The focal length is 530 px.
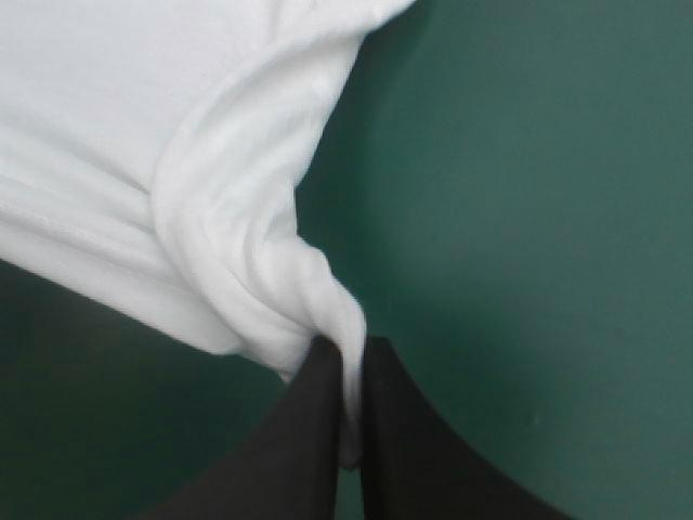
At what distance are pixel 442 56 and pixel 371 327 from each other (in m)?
0.13

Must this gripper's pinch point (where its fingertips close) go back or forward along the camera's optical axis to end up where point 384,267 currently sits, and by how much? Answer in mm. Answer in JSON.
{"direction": "forward", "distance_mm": 122}

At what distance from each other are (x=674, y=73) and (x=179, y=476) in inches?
11.22

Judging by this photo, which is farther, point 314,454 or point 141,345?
point 141,345

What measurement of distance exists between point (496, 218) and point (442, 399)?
82 millimetres

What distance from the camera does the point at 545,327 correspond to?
226 mm

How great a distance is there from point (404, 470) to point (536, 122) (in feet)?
0.67

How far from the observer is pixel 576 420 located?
0.713 ft

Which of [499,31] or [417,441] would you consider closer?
[417,441]

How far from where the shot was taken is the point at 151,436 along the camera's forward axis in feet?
0.84

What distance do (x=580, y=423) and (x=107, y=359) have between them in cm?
21.8

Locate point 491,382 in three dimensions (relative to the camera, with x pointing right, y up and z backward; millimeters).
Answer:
(62, -63, -227)

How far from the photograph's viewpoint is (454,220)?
0.791 feet

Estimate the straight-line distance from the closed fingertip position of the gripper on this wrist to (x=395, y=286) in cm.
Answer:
12.2

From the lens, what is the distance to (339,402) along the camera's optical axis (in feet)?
0.33

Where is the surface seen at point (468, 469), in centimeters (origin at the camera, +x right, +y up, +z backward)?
(1.6, -3.1, -7.1)

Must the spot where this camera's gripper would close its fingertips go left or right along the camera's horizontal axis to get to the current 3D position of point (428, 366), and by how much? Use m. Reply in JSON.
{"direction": "right", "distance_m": 0.035}

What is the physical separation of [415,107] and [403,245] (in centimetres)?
6.6

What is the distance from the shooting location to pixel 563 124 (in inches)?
9.42

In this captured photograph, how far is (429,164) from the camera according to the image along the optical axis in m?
0.25

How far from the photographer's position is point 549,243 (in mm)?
232

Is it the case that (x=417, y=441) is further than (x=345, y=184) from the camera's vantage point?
No

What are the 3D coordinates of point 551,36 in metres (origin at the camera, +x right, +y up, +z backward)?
(0.095, 0.091, -0.248)

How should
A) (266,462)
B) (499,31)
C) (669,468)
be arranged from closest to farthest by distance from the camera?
(266,462) → (669,468) → (499,31)

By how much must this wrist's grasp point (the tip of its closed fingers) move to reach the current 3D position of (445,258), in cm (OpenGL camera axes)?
(4.4, 2.2, -11.7)

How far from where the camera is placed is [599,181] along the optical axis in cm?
23.2

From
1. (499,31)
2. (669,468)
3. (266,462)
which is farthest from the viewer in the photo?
(499,31)
